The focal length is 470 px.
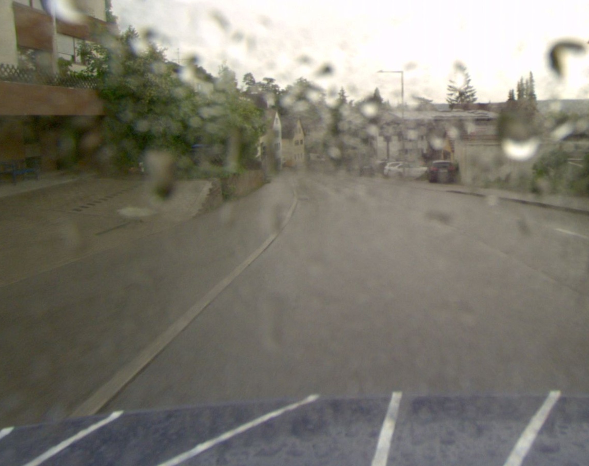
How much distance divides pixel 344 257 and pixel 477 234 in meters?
3.01

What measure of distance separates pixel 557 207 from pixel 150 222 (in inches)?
431

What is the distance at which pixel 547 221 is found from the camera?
32.5ft

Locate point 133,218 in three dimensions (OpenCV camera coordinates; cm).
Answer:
(-427, -54, 1464)

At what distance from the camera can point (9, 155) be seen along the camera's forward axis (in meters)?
17.7

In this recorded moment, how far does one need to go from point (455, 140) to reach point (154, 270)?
3037 cm

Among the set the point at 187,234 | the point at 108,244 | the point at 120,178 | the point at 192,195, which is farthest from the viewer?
the point at 120,178

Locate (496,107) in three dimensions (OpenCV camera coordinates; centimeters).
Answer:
(2679, -1638, 5618)

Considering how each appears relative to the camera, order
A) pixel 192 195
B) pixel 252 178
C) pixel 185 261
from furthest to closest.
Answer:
1. pixel 252 178
2. pixel 192 195
3. pixel 185 261

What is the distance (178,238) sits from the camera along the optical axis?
1147cm

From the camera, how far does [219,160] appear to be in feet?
66.1

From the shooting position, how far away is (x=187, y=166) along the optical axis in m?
18.9

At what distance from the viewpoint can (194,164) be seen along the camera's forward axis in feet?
61.8

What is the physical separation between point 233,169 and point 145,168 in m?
3.37

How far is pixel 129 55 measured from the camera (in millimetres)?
19250

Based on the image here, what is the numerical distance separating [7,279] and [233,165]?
1302 cm

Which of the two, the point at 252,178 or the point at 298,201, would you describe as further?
the point at 252,178

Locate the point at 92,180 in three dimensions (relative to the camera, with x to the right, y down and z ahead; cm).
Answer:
(-702, -211, 1903)

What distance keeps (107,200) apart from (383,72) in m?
22.7

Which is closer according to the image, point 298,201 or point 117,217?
point 117,217

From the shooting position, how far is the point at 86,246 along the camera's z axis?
10.8 meters

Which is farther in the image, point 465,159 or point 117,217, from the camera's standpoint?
point 465,159

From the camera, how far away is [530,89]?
2560 inches
